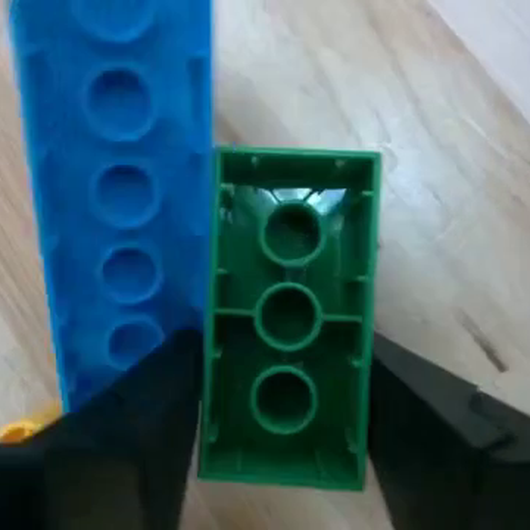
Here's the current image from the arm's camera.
Q1. What is the true length of the green block @ [296, 206], not its size in pixels? Tell me briefly.
A1. Maybe 58 mm.

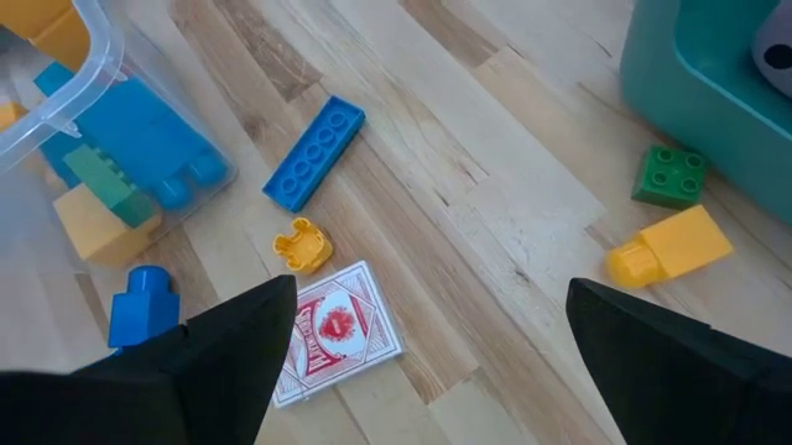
Q2. What is the true length of the blue block @ [303, 168], not its size in pixels? Tell me briefly.
A2. Maybe 97 mm.

